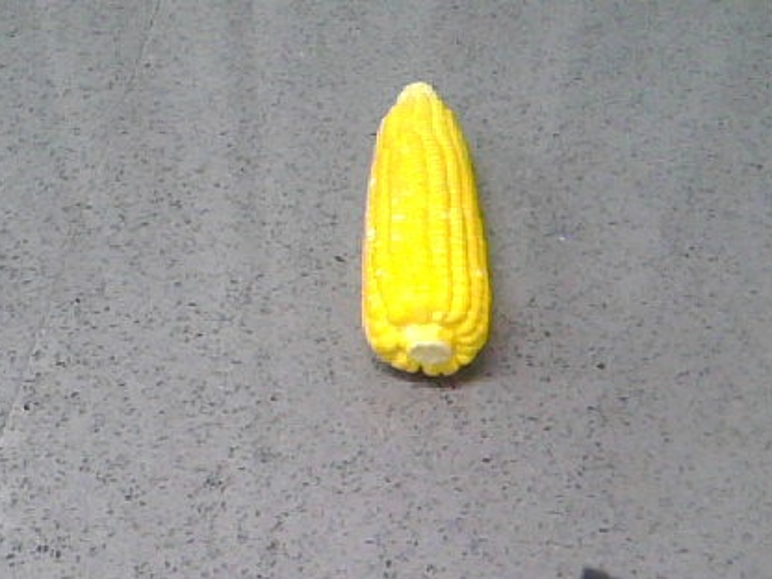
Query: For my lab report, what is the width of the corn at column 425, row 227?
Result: 5 cm
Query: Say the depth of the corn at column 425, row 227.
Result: 37 cm
